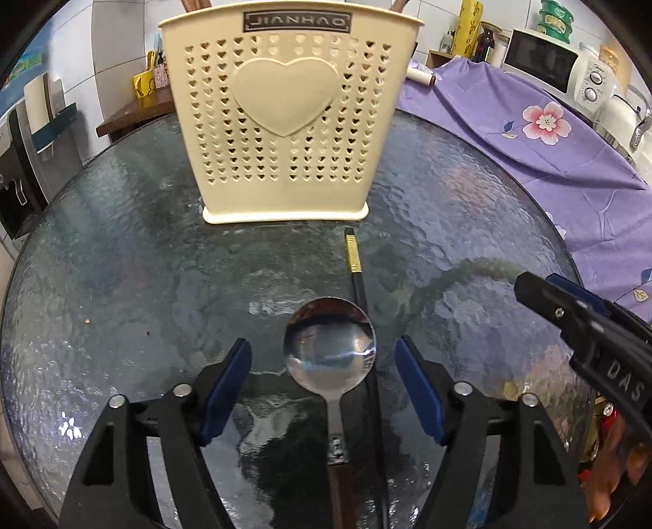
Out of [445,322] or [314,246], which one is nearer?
[445,322]

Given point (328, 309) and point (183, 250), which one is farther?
point (183, 250)

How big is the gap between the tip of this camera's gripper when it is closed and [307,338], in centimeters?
1.7

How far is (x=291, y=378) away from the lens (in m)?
0.123

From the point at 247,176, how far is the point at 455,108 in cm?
67.9

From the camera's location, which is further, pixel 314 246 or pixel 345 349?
pixel 314 246

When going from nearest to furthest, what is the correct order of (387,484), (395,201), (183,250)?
(387,484), (183,250), (395,201)

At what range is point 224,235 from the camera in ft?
0.581

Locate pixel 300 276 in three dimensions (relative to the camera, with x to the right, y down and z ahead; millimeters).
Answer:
(-16, 1, 162)

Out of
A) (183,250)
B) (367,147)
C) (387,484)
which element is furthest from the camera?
(183,250)

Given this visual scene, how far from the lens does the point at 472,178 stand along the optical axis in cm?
28.6

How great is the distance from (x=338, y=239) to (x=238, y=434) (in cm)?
14.5

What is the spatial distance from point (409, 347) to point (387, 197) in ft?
0.541

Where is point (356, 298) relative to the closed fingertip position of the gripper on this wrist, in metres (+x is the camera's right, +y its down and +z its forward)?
(0.020, -0.020, 0.025)

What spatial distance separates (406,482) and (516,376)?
10.7 centimetres

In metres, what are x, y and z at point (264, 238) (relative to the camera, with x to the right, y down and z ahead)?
(-0.045, -0.026, 0.178)

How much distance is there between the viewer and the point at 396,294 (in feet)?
0.525

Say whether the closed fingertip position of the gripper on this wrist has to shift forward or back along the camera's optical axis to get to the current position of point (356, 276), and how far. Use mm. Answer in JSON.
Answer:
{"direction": "forward", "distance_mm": 34}

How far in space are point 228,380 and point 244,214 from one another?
0.440ft

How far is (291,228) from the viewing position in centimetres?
18.7

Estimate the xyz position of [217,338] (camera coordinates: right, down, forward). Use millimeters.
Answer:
(-62, 37, 130)

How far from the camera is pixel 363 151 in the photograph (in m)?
0.149

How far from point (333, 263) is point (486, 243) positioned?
0.510 ft

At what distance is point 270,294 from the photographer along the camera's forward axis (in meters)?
0.152

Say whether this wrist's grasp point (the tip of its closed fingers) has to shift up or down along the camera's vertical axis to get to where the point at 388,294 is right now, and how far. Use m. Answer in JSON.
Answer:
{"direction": "up", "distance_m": 0.022}

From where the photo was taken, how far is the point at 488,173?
31.2 cm

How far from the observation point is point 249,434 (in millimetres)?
102
